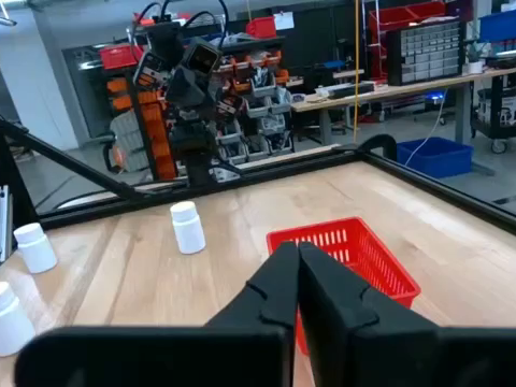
End effector frame, image vertical: up or down toward the white cylinder at column 4, row 324? Tell me briefly.
Down.
left or right to line up w/ the red basket at column 343, row 237? Answer in a sentence.
I'd say right.
Looking at this photo, what's the depth of the red basket at column 343, row 237, in m? Tell me briefly.
0.409 m.
how far till the fingertips are even with the white cylinder at column 4, row 324
Use m. Tell me briefly.
Still 0.194 m.
sideways move needed to align with the white cylinder at column 4, row 324, in m? Tell me briefly.
Something like 0.279 m left.
